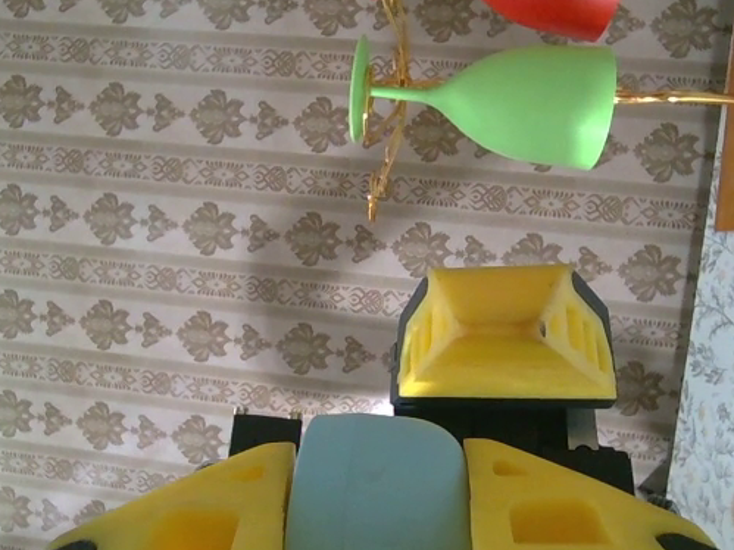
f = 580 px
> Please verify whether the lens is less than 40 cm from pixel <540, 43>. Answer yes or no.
No
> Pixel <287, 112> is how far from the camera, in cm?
About 70.8 cm
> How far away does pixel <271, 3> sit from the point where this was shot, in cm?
About 69.3 cm
